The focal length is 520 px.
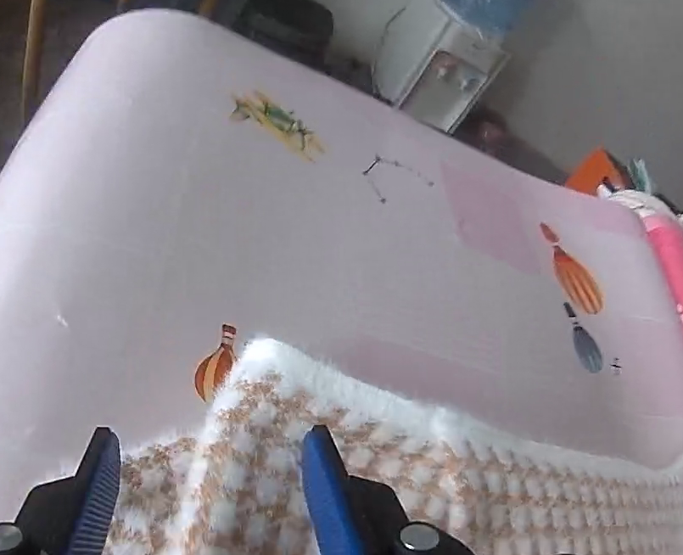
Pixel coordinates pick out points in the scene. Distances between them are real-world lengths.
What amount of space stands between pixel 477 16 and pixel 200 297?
1.453 m

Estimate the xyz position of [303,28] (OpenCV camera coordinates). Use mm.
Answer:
(-66, -617, 1194)

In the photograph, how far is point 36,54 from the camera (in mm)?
718

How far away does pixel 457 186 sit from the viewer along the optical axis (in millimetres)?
416

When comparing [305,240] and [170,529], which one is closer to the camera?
[170,529]

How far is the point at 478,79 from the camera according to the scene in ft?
4.945

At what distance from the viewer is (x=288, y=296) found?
25.1 centimetres

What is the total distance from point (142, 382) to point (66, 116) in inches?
6.87

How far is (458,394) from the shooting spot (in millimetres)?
276

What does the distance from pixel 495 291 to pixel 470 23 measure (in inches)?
50.87

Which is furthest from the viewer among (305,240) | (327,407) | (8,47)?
(8,47)

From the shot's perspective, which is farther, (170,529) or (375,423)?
(375,423)

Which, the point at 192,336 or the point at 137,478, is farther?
the point at 192,336

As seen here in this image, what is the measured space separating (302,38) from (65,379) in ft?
3.930

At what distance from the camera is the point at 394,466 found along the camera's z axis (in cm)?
17.5

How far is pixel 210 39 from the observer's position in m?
0.355

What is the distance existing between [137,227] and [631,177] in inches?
45.75

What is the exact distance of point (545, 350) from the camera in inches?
13.83

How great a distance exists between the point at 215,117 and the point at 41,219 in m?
0.133

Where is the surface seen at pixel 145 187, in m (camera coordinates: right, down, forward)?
(-0.095, -0.046, 0.243)

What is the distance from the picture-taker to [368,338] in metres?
0.263

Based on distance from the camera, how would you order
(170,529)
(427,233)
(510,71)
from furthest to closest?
(510,71), (427,233), (170,529)

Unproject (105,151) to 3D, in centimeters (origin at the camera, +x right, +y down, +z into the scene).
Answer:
(-11.9, -6.8, 24.5)
